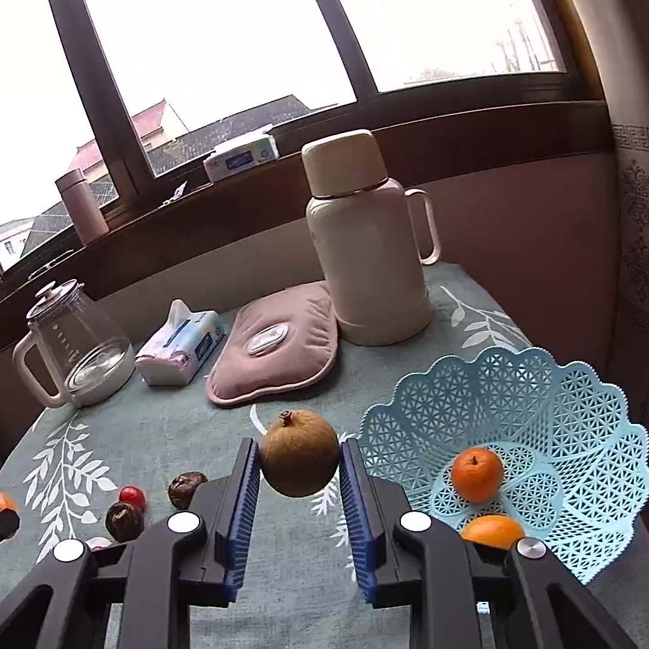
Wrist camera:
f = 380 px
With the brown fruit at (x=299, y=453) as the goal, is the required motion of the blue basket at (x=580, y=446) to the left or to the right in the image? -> Left
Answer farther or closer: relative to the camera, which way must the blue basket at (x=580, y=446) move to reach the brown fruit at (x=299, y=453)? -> Closer
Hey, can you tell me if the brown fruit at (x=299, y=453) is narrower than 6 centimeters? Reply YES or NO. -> YES
